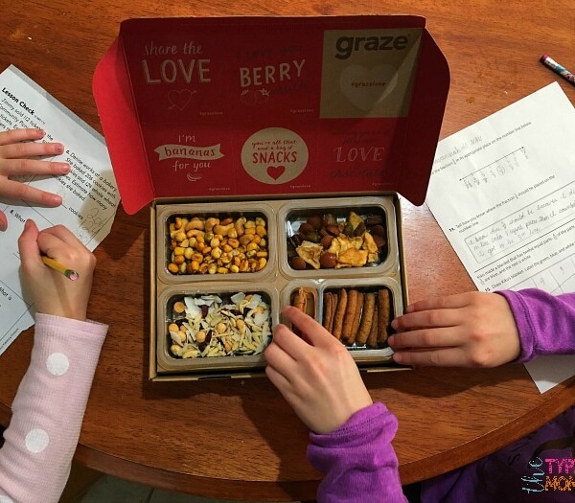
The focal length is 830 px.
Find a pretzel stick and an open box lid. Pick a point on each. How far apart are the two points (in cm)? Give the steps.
Pretzel stick: pixel (383, 316), depth: about 57.8 cm
Open box lid: pixel (271, 107), depth: about 53.3 cm
Gap in the image plane: about 15.7 cm
Depth gap = 57.8 - 53.3 = 4.5 cm
Distance = sqrt(gap in the image plane^2 + depth gap^2) = sqrt(15.7^2 + 4.5^2) = 16.3 cm
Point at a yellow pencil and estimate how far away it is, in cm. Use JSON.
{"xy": [60, 268], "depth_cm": 54.5}
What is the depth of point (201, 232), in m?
0.602
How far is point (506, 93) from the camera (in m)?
0.630
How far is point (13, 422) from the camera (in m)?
0.560
